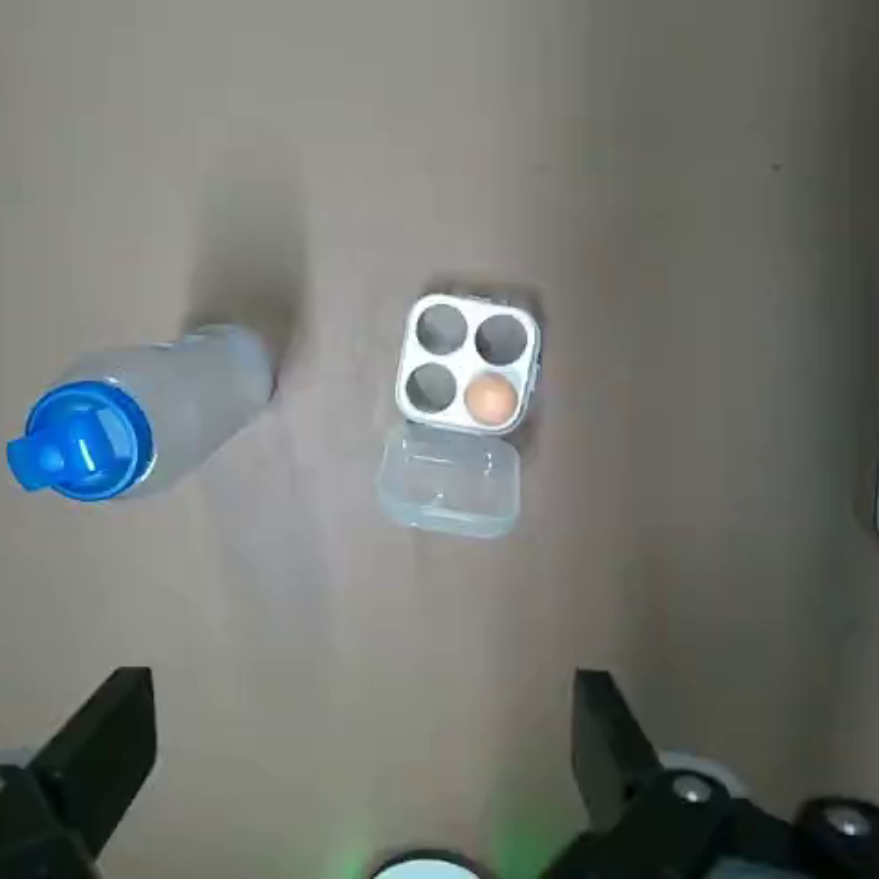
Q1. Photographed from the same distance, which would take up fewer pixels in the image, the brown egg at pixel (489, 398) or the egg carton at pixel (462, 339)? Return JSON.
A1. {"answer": "the brown egg"}

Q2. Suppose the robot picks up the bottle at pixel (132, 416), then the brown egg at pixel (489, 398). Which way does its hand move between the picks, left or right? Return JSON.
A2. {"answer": "right"}

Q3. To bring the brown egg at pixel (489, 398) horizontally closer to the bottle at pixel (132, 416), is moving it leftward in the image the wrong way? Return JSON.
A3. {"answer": "no"}

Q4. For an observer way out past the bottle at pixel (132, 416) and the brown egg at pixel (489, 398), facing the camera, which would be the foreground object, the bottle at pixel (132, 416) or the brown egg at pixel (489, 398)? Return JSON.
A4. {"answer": "the brown egg"}

